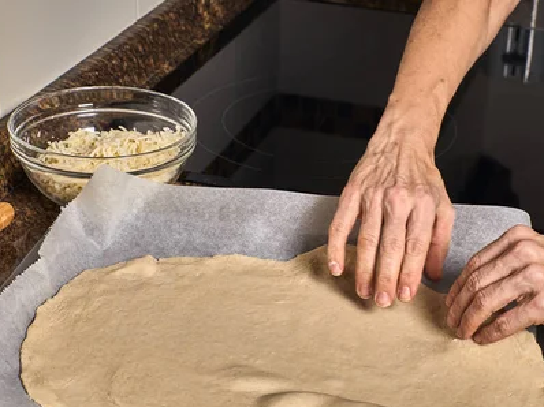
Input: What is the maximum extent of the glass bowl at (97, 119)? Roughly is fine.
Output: 15 cm
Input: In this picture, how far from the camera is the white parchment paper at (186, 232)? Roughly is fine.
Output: 122 cm
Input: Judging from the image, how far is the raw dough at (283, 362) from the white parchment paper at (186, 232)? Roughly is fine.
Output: 18 cm
